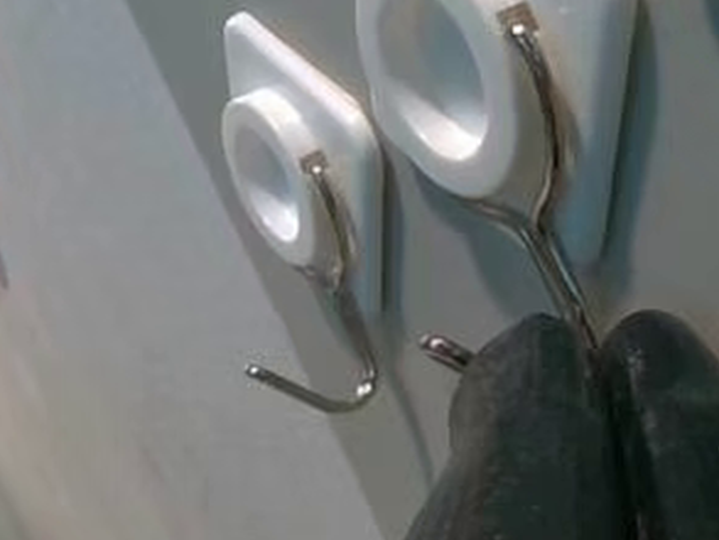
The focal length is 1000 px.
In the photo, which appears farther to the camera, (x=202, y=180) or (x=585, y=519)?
(x=202, y=180)

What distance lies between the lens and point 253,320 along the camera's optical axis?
8.87 inches

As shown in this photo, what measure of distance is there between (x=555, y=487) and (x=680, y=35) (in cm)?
4.3

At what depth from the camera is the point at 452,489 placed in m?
0.070

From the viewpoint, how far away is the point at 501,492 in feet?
0.220

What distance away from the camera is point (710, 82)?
3.32 inches

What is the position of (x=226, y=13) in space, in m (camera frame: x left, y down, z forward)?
(0.021, -0.041, 0.168)

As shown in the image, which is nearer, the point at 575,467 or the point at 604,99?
the point at 575,467

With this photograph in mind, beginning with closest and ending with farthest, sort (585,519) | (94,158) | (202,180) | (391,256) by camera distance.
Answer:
(585,519), (391,256), (202,180), (94,158)

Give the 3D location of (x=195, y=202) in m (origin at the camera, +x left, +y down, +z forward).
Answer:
(0.035, -0.015, 0.228)

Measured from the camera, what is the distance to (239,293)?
0.229m

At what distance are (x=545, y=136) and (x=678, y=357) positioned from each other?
2.7cm

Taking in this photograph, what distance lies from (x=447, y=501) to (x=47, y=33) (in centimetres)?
24.0

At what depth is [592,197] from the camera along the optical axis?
10.1cm

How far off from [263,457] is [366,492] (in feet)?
0.224

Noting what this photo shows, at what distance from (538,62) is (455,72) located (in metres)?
0.015

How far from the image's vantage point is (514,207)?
107 millimetres

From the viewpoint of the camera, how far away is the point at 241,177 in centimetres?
17.3

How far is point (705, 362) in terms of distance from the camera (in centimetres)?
8.4

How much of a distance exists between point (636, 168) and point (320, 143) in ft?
0.204

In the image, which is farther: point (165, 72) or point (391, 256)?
point (165, 72)

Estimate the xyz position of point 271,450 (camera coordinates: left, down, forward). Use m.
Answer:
(0.022, 0.046, 0.260)

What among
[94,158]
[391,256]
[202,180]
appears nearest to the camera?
[391,256]
